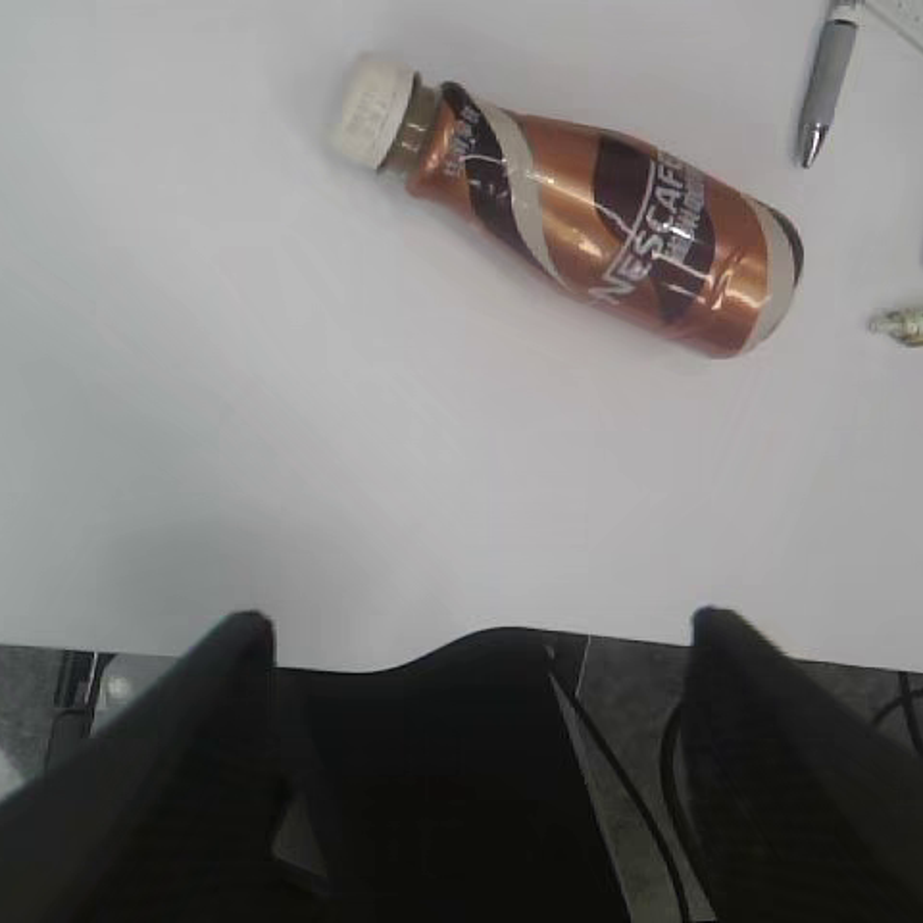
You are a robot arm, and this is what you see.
If the photo were cut along a vertical line running between the white cap at <381, 85> and the bottle at <625, 225>, which piece would hold the white cap at <381, 85>, the right or left one?
left

If a camera held a short fixed distance away must tile images to capture a whole object, which of the bottle at <625, 225> or the white cap at <381, 85> would need more tiles?
the bottle

To push the bottle at <625, 225> closer to the white cap at <381, 85>, which way in the camera image should the gripper shove it, right or left?
left

